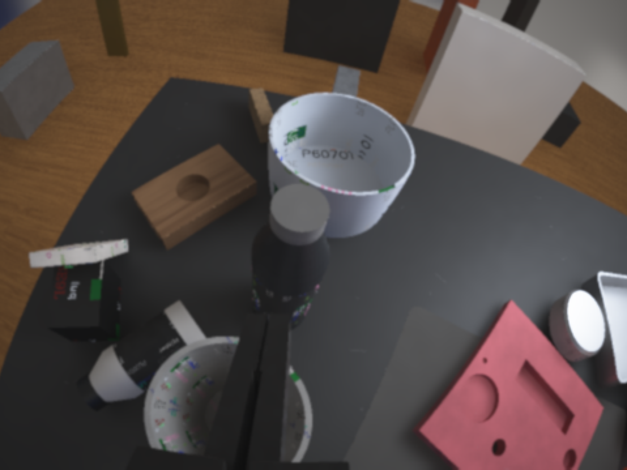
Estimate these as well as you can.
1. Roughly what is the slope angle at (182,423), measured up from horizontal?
82 deg
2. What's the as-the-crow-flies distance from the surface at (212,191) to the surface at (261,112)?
12.6cm
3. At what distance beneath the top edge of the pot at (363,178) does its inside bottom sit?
7.6cm
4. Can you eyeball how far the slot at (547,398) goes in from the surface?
1.2cm
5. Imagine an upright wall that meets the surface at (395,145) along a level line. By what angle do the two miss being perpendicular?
88 deg
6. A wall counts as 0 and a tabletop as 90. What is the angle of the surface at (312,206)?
90 deg
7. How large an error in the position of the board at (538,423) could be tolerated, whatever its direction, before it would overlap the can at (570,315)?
0.9cm
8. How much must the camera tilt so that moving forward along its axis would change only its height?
32 deg
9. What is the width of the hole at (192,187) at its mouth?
3.6cm
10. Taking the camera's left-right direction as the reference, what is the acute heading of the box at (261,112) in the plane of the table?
72 deg
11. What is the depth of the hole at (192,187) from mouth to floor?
1.4cm
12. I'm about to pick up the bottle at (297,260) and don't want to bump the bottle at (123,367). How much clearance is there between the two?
4.7cm
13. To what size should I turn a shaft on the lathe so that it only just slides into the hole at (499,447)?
1.8cm
